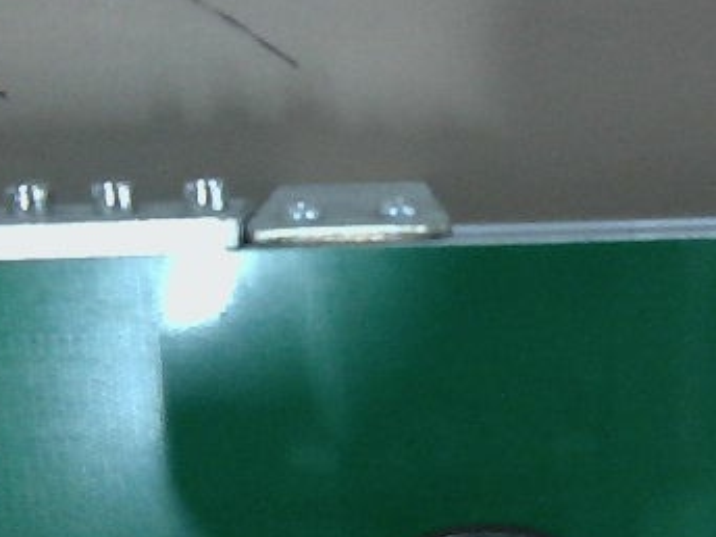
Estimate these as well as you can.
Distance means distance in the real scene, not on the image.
Straight-line distance, the spot at (637, 408) to the spot at (67, 471): 3.8 in.
From where the picture was taken, the spot at (121, 386) is about 6.4 in away.
From the look of it, the spot at (67, 471) is 6.5 in from the camera.
From the viewpoint of this photo, the spot at (637, 408) is 6.4 in away.
In this image, the depth of the spot at (307, 456) is roughly 6.5 in.
